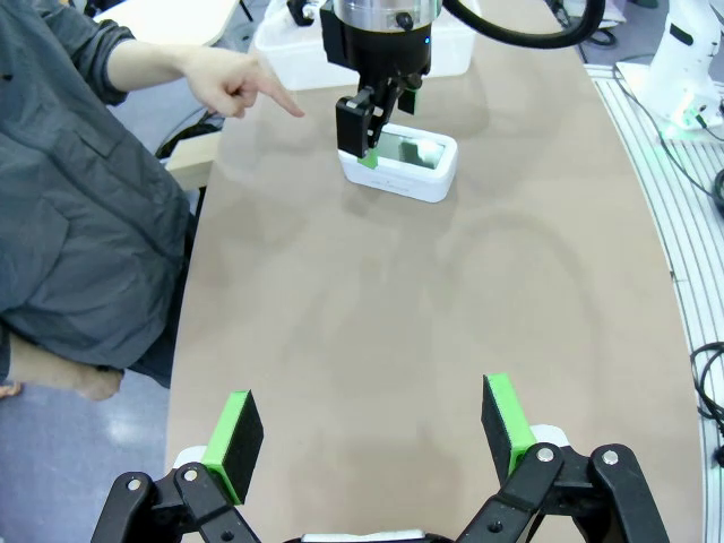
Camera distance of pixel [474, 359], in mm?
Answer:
401 millimeters
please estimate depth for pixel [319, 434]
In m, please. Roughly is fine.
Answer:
0.39 meters
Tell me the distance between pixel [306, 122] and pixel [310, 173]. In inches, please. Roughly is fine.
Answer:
4 inches
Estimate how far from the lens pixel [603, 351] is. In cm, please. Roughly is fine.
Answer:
38 centimeters
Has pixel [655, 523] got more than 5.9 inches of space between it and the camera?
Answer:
No
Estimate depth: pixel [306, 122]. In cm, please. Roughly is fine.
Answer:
57 centimeters
